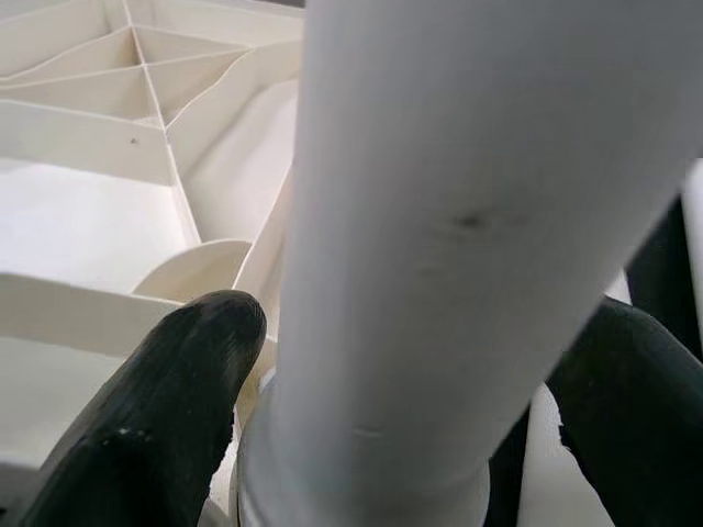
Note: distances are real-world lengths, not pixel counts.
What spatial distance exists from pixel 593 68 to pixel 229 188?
20.6cm

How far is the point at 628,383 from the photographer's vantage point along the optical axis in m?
0.066

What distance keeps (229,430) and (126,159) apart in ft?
0.615

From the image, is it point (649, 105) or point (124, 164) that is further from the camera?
point (124, 164)

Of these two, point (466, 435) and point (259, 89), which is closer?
point (466, 435)

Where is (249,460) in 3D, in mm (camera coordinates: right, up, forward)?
(-18, -35, 75)

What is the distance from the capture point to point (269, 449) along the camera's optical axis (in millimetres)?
71

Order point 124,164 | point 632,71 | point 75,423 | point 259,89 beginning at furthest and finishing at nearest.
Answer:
point 259,89, point 124,164, point 75,423, point 632,71

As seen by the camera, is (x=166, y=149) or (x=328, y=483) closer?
(x=328, y=483)

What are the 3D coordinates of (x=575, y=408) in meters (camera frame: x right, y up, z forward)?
(0.039, -0.027, 0.076)

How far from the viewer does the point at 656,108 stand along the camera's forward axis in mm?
40

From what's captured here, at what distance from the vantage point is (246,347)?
0.079m

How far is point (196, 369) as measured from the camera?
0.067 meters

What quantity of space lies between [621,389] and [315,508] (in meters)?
0.050

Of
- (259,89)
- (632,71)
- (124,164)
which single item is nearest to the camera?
(632,71)

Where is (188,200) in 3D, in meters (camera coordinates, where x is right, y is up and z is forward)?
(-0.079, 0.027, 0.212)

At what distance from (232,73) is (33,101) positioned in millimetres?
121

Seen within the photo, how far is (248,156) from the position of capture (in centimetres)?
25.2

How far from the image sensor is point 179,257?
0.146 meters

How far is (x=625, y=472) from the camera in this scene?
0.065 m

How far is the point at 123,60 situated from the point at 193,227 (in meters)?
0.221

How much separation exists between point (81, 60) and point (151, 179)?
0.137 m

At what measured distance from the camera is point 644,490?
62 mm
